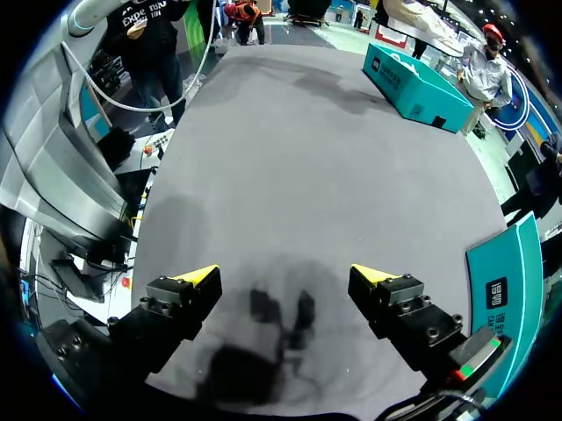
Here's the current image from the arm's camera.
Looking at this photo, what's the depth of the surface at column 248, row 225? Answer in a sentence.
Looking through the camera, the surface at column 248, row 225 is about 0.259 metres away.
How far is the surface at column 186, row 267 from me, looking through this camera? Answer in a sentence.
From the lens, the surface at column 186, row 267 is about 0.224 metres away.
For this image, determine the depth of the surface at column 386, row 62. Answer in a sentence.
Seen from the camera, the surface at column 386, row 62 lies at a depth of 0.418 metres.
What's the camera's distance to the surface at column 248, row 122? Answer in a sentence.
The distance from the camera to the surface at column 248, row 122 comes out to 0.369 metres.
